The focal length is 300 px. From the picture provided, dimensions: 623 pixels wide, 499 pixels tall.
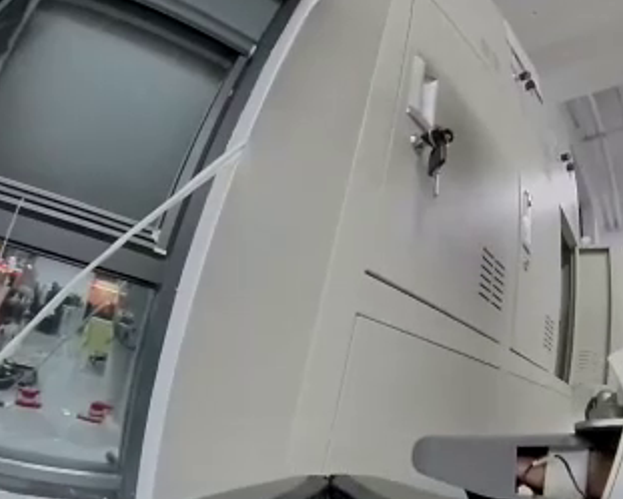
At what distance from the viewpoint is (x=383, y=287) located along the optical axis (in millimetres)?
220

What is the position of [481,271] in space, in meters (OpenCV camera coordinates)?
(0.195, 0.019, 0.318)

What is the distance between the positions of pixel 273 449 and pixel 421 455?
0.314ft

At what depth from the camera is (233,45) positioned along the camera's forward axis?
3.341 feet

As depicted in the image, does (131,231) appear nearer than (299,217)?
No

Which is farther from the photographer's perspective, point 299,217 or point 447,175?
point 447,175

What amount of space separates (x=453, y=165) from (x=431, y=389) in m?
0.236

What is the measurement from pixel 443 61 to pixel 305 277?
344mm

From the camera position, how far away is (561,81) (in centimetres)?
140.6

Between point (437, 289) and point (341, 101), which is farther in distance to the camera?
point (341, 101)

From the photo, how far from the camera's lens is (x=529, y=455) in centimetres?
10.9

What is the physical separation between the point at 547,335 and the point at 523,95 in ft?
1.738

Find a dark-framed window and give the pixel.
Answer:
(27, 189)

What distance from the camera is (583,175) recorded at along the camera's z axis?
13.801 ft

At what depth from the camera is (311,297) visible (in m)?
0.199

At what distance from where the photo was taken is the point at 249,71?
103.0 cm

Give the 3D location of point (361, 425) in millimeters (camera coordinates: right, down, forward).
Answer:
(35, 123, 186)

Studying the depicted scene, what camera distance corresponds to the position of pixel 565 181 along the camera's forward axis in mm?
735
